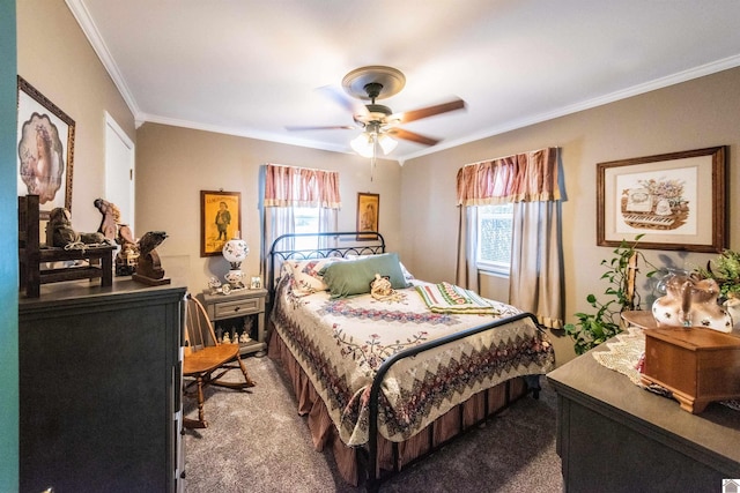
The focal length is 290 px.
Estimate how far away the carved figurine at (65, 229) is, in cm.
98.6
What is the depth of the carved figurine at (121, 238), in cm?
140.5
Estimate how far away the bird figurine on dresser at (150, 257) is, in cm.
110.2
